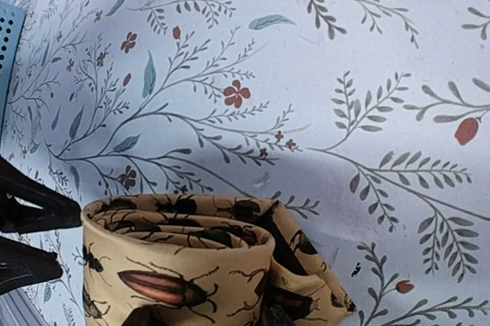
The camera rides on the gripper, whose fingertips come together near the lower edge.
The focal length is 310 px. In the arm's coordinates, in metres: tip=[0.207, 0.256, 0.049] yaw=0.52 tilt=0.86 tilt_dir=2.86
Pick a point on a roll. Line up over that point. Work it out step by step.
Roll: pixel (185, 264)
Going straight down, the gripper lands at: (207, 320)
Error right in the picture ≈ 0.005 m (as if seen from straight overhead; perspective puts the point's pixel left of the landing spot)
Error up in the picture ≈ 0.023 m
Picture right, in the arm's axes = (cos(yaw), sin(yaw)) = (cos(0.52), sin(0.52)) = (0.868, 0.497)
Picture up, in the arm's axes = (-sin(yaw), cos(yaw)) = (-0.497, 0.868)
Move = error right × picture right + error up × picture up = 0.005 × (0.868, 0.497) + 0.023 × (-0.497, 0.868) = (-0.007, 0.022) m
Goal = tip + move = (0.207, 0.256) + (-0.007, 0.022) = (0.200, 0.278) m
Length of the move = √((-0.007)² + 0.022²) = 0.023 m
Lined up before the move (within 0.02 m)? 0.023 ≥ 0.02, so no
